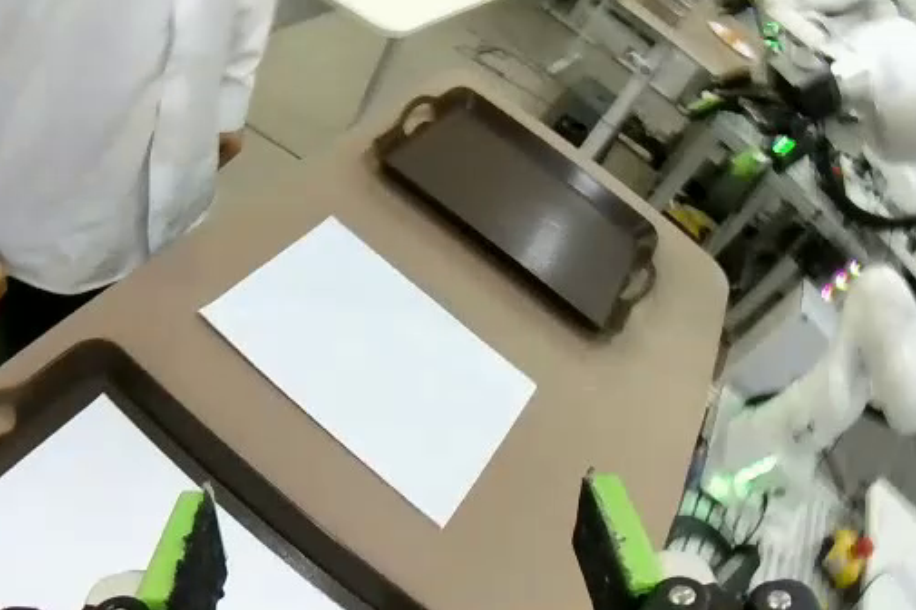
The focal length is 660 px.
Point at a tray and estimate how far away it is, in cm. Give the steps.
Position in the image: (559, 229)
Edges: (405, 109), (645, 294)
Span in pixels = sqrt((645 - 405)^2 + (294 - 109)^2) = 303 px
Physical span: about 42.5 cm
Depth = focal length * physical span / span in pixels = 660 * 42.5 / 303 = 92.6 cm
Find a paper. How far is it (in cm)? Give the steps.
Position in the image: (398, 382)
Edges: (262, 269), (490, 457)
Span in pixels = sqrt((490 - 262)^2 + (457 - 269)^2) = 296 px
Physical span: about 29.3 cm
Depth = focal length * physical span / span in pixels = 660 * 29.3 / 296 = 65.3 cm
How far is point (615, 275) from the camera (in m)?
0.86
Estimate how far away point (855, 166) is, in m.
2.10
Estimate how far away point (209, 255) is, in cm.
64.2
